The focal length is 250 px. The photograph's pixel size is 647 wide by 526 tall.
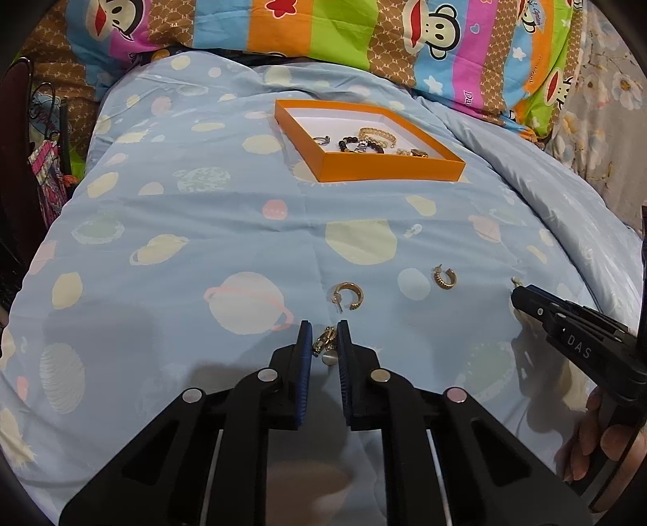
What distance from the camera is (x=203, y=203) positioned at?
18.3 centimetres

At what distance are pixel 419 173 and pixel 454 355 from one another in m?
0.204

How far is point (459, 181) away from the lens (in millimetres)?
290

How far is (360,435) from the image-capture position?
96mm

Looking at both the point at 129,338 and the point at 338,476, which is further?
the point at 129,338

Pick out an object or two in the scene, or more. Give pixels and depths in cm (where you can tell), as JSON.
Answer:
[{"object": "orange tray", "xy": [387, 170], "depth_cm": 23.7}, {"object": "gold pearl-drop earring", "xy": [325, 344], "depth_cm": 12.6}, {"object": "striped monkey-print pillow", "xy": [323, 32]}, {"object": "gold hoop earring", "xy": [348, 294]}, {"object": "blue planet-print duvet", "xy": [201, 226], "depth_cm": 16.8}]

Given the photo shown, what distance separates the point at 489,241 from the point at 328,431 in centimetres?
22.2

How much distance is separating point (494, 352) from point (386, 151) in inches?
10.82

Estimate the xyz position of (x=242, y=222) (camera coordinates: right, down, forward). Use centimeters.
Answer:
(-6.0, -2.9, 17.5)

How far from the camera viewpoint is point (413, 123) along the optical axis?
16.19 inches

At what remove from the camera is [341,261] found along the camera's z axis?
164 millimetres

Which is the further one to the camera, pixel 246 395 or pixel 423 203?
pixel 423 203

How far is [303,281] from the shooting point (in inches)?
5.92

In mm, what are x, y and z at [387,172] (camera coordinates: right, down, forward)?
(66, -93, 239)

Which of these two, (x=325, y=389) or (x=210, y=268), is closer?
(x=325, y=389)

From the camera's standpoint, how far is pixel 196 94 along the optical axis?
381 mm

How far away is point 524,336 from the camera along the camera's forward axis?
142 millimetres

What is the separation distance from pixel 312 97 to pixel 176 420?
1.576 ft
